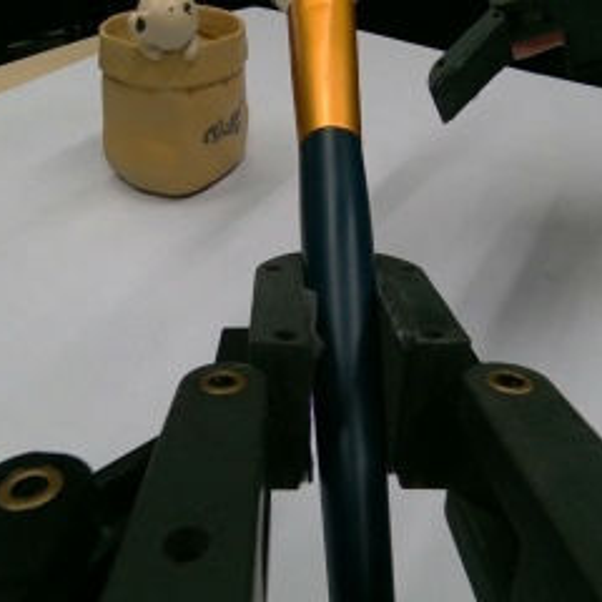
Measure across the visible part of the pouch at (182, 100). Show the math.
Real span ≈ 7.2 cm
Edges: (103, 105), (244, 97)
Apparent span = sqrt((244 - 103)^2 + (105 - 97)^2) = 141 px
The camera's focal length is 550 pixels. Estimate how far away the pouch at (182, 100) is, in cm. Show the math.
Depth = focal length * real span / apparent span = 550 * 7.2 / 141 = 28.1 cm
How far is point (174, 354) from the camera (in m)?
0.219
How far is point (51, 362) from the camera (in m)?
0.212
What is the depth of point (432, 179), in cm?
33.0
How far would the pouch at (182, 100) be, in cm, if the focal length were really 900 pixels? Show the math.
Depth = focal length * real span / apparent span = 900 * 7.2 / 141 = 46.0 cm
